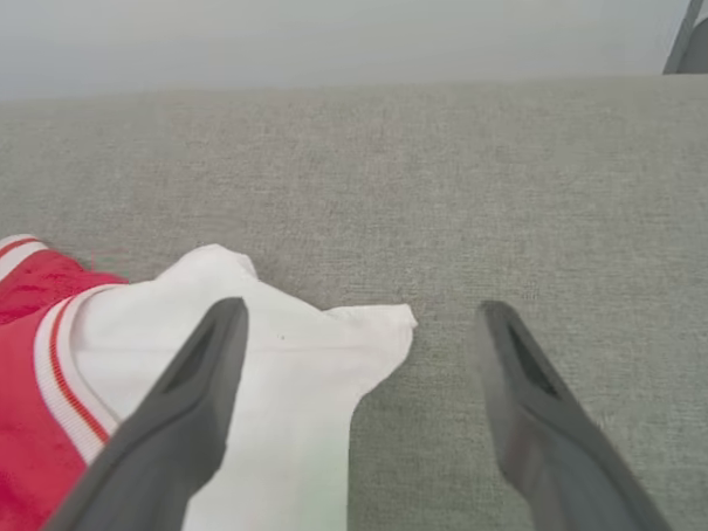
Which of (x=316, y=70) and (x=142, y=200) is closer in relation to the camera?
(x=142, y=200)

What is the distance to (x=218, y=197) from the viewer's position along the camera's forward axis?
27.7 centimetres

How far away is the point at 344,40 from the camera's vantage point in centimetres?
45.6

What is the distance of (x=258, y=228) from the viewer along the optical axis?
10.31 inches

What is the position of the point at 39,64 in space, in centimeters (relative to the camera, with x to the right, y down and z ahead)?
(-27.4, -17.4, 48.8)

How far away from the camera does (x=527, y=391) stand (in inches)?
3.53

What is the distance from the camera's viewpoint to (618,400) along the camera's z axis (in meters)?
0.21

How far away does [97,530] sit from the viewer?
0.07 m

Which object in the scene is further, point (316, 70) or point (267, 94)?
point (316, 70)

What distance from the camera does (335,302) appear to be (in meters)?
0.24

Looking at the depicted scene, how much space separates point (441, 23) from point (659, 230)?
26.9 cm

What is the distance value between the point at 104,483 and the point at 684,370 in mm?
205

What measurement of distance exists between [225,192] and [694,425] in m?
0.21

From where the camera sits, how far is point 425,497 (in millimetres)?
195

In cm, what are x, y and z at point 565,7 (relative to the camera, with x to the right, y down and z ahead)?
(16.1, -19.5, 42.4)

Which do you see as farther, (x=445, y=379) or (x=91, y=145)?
(x=91, y=145)

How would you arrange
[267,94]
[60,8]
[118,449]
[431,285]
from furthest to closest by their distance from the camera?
[60,8], [267,94], [431,285], [118,449]

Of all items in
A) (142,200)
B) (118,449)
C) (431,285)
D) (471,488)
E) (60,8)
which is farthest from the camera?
(60,8)

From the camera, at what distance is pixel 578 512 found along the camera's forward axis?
0.07 m

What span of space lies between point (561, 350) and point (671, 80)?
19.2 cm

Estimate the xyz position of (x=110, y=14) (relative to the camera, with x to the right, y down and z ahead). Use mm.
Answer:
(-194, -200, 445)

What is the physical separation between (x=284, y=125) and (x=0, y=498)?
0.21 m

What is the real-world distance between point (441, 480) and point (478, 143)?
16.5 centimetres
